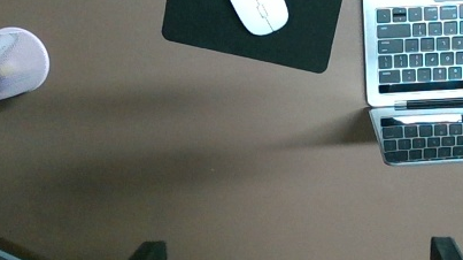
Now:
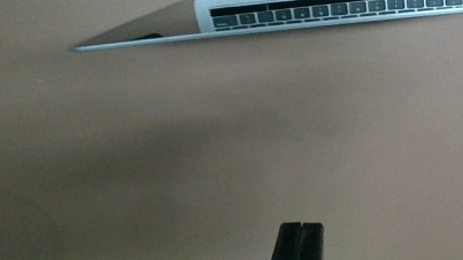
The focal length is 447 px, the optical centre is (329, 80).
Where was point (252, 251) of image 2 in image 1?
out of view
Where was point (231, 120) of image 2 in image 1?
[380, 211]
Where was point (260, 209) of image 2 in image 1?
out of view
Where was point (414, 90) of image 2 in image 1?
out of view
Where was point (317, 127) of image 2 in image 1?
[453, 219]
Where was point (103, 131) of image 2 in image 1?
[262, 217]
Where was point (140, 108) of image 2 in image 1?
[301, 198]
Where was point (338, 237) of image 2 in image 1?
out of view
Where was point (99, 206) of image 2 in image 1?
out of view
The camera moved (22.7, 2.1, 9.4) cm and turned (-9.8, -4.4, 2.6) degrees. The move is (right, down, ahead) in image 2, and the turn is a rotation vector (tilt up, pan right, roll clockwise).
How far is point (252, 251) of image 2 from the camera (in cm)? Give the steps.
Same point in image 1: out of view, so can't triangulate
Estimated depth: about 56.1 cm
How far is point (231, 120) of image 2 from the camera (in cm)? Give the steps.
Same point in image 1: (380, 211)
Lens distortion: small
Corrected for the turn = (380, 211) rotated by (9.8, 4.4, -2.6) degrees = (417, 129)
Shift in x = 417 - 231 = 186 px
Pixels from centre = 417 - 329 = 88 px
Depth = (focal length * move right - pixels from centre * move ahead) / shift = (447 * 22.7 - 88 * 9.4) / 186 = (10146.9 - 827.2) / 186 = 9319.7 / 186 = 50.1 cm
